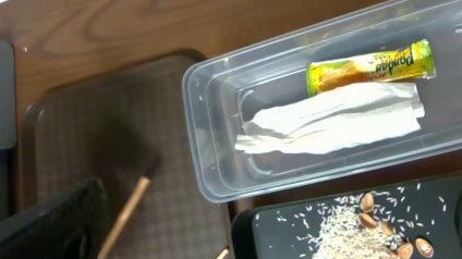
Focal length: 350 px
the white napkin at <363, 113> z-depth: 14 inches
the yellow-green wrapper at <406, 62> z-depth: 14 inches
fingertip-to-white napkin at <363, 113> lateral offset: 3 inches right
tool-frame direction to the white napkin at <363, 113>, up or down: down
